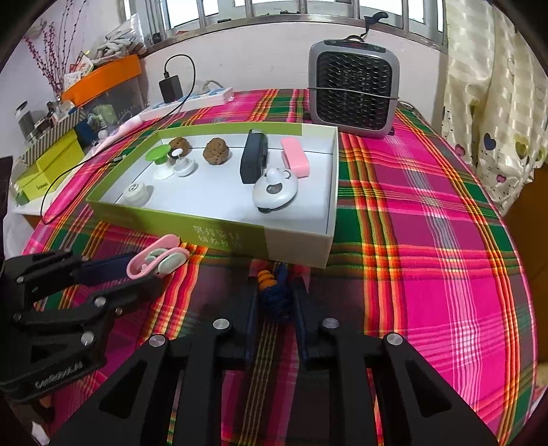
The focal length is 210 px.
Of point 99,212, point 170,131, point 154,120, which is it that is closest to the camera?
point 99,212

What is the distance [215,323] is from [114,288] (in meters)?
0.07

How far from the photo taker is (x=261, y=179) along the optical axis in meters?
0.17

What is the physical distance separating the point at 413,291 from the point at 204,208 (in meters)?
0.18

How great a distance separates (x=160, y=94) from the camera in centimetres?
51.8

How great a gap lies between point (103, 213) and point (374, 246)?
0.819 feet

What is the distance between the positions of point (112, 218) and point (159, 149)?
0.10 meters

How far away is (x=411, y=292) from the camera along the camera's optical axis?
0.12 metres

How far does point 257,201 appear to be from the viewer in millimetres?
166

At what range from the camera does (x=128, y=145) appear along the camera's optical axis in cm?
32.3

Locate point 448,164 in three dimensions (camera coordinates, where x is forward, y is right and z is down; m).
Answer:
(0.211, 0.249, -0.093)

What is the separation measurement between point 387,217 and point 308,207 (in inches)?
2.70

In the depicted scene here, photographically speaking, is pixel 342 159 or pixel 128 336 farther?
pixel 342 159

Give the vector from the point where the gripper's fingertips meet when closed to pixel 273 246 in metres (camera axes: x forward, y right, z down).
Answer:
(-0.002, -0.001, -0.027)

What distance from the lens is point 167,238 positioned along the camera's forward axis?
0.14 metres

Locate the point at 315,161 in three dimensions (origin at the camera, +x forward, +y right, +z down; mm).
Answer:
(210, 45, -72)

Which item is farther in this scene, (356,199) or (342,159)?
(342,159)

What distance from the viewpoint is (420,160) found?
213 mm

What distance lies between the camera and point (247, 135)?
225 millimetres

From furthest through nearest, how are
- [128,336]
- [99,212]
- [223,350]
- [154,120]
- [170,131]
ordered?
1. [154,120]
2. [170,131]
3. [99,212]
4. [128,336]
5. [223,350]

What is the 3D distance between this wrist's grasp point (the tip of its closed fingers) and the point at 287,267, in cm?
1.7

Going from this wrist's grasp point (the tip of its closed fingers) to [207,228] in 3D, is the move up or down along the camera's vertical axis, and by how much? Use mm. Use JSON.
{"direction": "up", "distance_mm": 37}

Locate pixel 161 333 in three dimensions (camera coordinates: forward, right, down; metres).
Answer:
(0.111, -0.073, 0.067)

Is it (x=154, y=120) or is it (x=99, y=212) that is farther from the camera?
(x=154, y=120)

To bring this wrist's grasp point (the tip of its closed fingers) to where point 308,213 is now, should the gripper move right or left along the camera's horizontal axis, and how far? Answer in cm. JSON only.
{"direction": "right", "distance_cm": 2.7}

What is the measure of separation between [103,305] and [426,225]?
239mm

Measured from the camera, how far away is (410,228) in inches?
5.84
